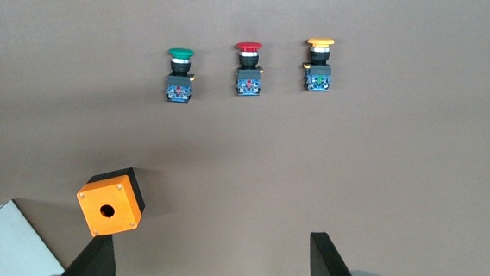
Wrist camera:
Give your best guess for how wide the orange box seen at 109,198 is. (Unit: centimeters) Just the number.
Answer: 8.9
